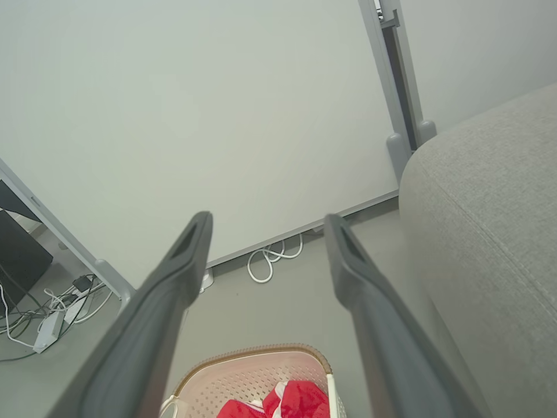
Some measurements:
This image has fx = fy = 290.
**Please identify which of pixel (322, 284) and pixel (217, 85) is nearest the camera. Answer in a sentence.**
For pixel (322, 284) versus pixel (217, 85), closer to the camera is pixel (217, 85).

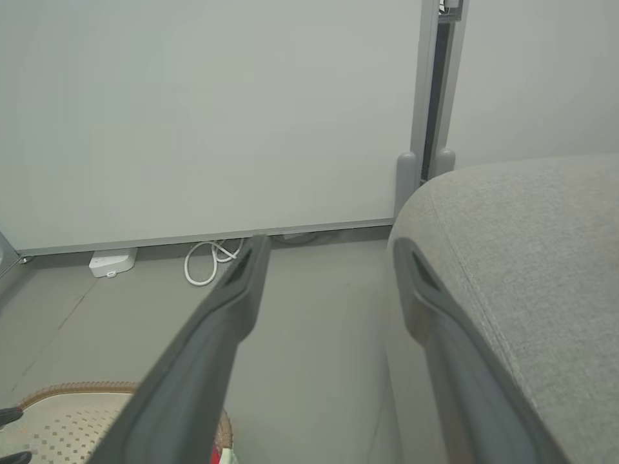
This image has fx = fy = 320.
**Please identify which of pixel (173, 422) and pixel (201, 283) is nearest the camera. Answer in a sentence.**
For pixel (173, 422) versus pixel (201, 283), closer to the camera is pixel (173, 422).

